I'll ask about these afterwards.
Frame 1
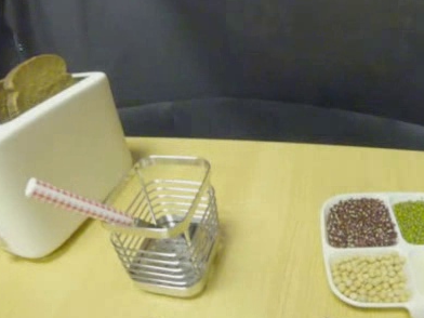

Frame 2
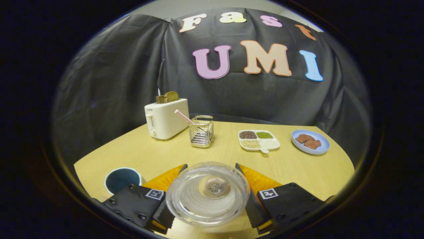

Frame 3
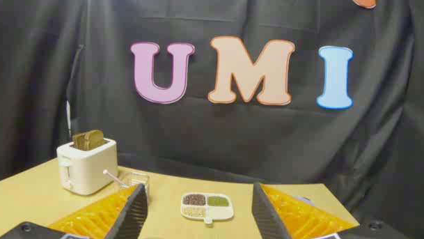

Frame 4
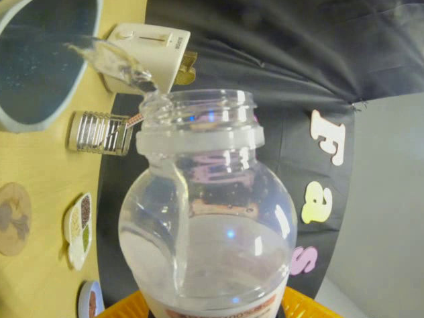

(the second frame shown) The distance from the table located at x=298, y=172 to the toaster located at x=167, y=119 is 49.2 cm.
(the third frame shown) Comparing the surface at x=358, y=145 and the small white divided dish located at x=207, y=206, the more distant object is the surface at x=358, y=145.
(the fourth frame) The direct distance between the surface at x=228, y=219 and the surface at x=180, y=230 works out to 1.5 cm.
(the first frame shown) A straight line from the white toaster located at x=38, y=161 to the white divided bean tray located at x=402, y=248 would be 36.3 cm long.
